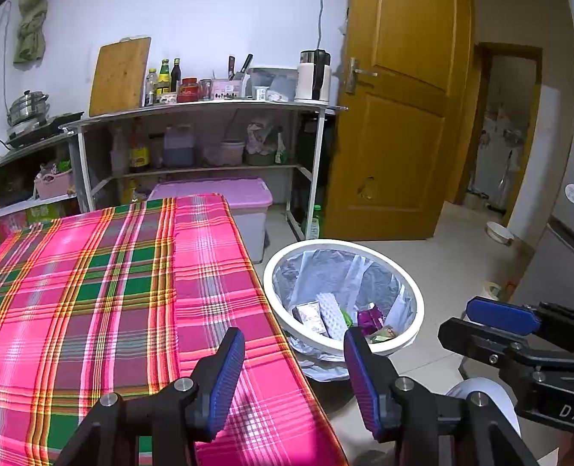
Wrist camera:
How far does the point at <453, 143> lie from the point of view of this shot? From the lens, the point at <453, 143> is about 4.3 feet away.
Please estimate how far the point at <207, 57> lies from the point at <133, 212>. In the real scene, the point at <207, 57> and the point at <133, 212> are separated by 3.6 feet, point to point.
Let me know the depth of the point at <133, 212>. From the lens, the point at <133, 212> is about 1.6 feet away.
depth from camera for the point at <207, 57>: The estimated depth of the point at <207, 57> from the camera is 3.7 feet.
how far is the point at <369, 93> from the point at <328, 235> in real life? The distance of the point at <328, 235> from the point at <369, 93> is about 2.5 feet.
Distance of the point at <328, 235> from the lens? The point at <328, 235> appears at a camera distance of 4.6 feet.
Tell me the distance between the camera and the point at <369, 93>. From the lens, the point at <369, 93> is about 3.6 feet away.
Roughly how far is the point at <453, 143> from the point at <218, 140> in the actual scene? Measured in 3D, the distance from the point at <453, 143> to the point at <218, 140> is 4.5 feet.
